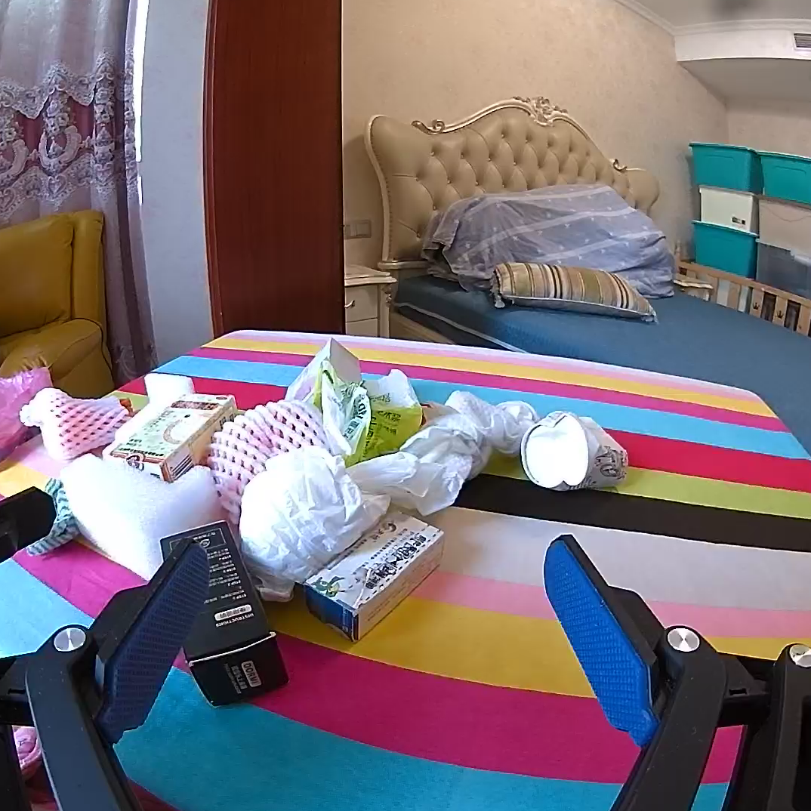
If this photo were printed on thin paper, held up to a light and viewed from the back, on which side would the paper cup be: left or right?
Answer: left
Which side border of the image, left or right, has less space between it and the black box @ [223, 609]?
Answer: left
To slide the paper cup to the horizontal centre of the photo, which way should it move, right or left?
Answer: left
